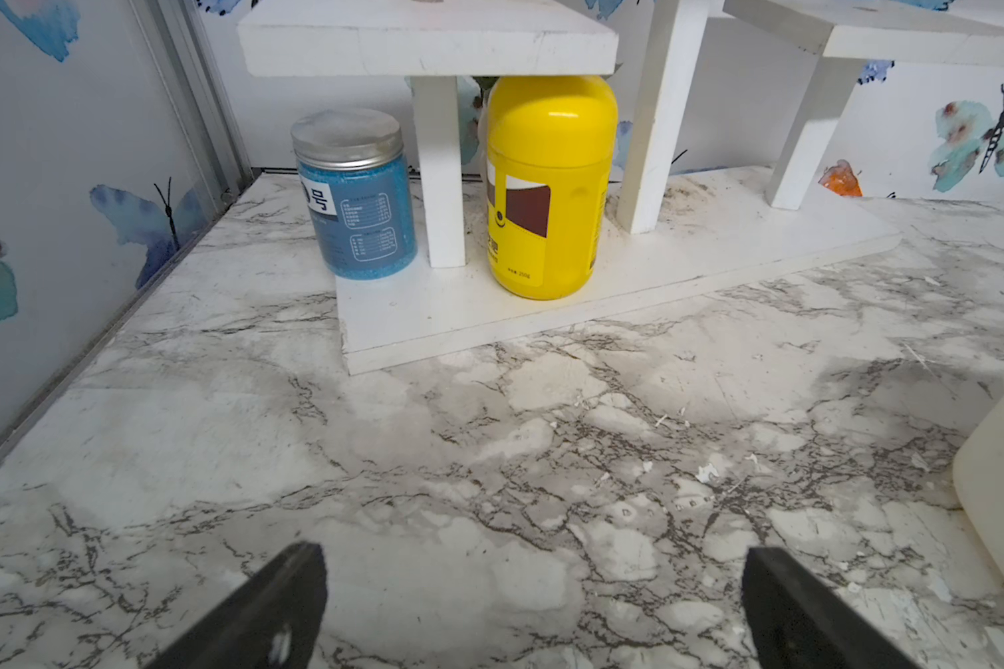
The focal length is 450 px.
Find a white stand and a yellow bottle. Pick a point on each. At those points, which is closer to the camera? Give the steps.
White stand: pixel (682, 280), depth: about 31.7 cm
Yellow bottle: pixel (548, 184), depth: about 23.6 cm
Depths: 23.6 < 31.7
Closer: yellow bottle
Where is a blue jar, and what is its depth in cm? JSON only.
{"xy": [358, 204], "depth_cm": 26.0}
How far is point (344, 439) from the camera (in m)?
0.23
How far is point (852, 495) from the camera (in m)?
0.22
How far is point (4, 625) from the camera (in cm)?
16.4
